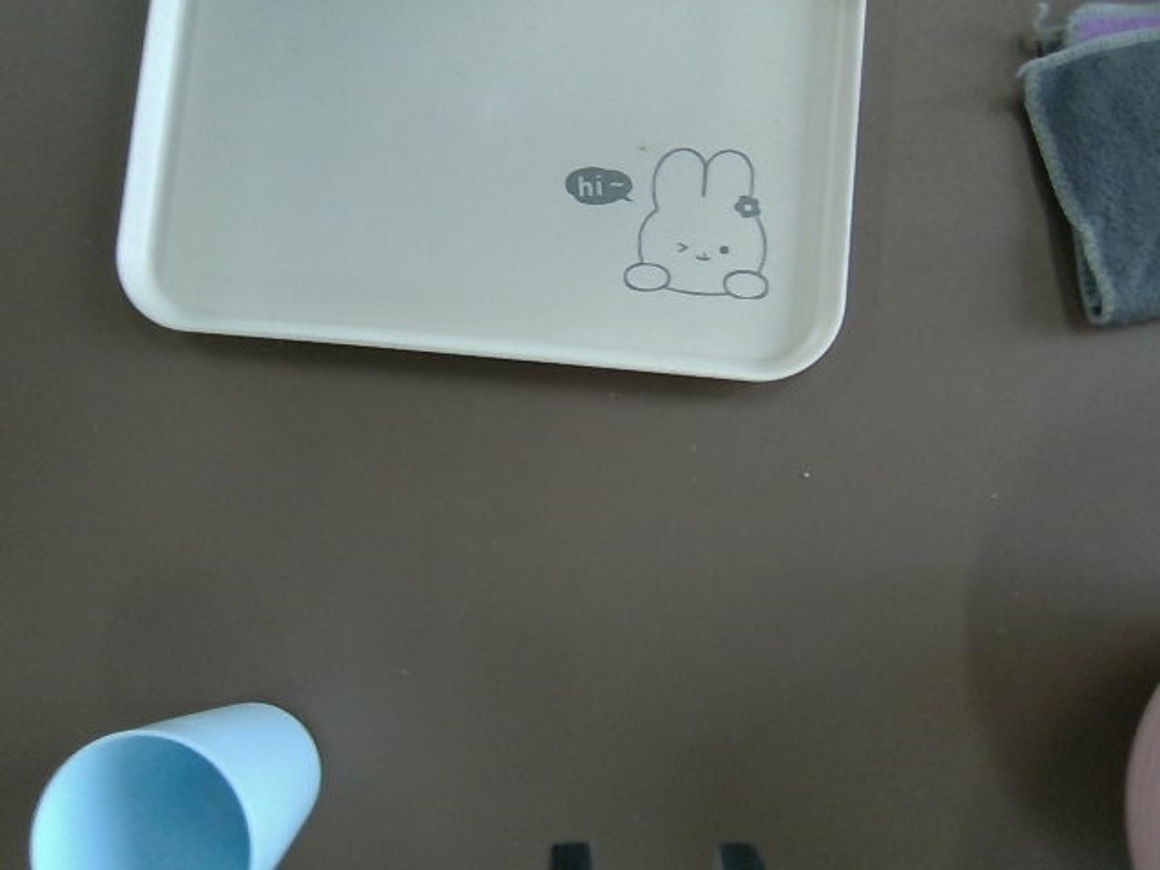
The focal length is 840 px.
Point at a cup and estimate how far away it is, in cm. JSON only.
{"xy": [211, 789], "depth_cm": 34.4}
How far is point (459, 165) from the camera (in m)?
0.36
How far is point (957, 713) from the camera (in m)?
0.33
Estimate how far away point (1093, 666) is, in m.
0.33
